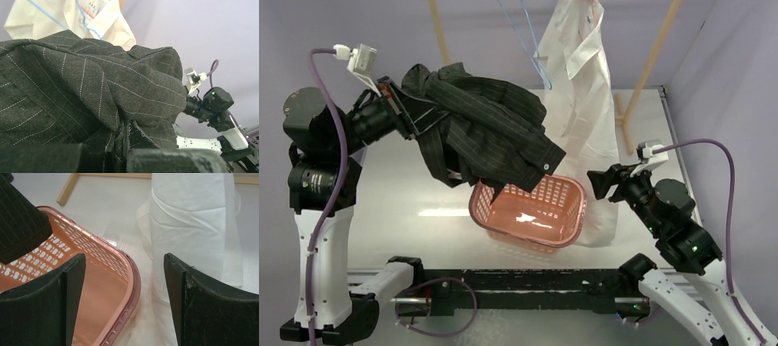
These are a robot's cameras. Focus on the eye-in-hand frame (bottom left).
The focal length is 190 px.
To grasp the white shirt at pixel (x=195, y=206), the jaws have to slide right.
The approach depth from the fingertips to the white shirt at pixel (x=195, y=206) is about 2.1 in.
